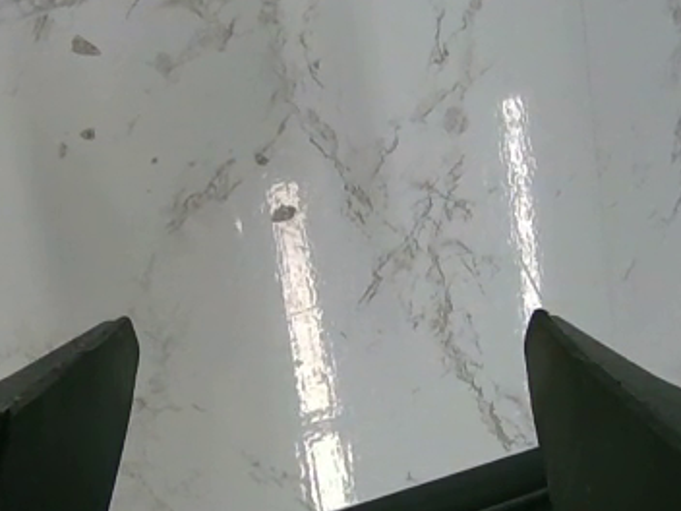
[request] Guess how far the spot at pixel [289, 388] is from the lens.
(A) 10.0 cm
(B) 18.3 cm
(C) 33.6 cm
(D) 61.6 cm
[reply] C
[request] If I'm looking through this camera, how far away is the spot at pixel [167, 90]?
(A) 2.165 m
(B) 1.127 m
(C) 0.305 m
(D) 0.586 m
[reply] C
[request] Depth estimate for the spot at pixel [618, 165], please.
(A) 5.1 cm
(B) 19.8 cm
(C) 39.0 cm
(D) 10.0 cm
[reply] C
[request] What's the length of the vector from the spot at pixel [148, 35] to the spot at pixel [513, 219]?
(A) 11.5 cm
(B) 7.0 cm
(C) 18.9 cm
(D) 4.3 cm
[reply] C
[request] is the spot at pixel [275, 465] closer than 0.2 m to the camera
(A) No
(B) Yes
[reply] A
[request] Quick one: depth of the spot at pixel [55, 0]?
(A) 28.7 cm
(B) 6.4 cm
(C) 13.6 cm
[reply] A
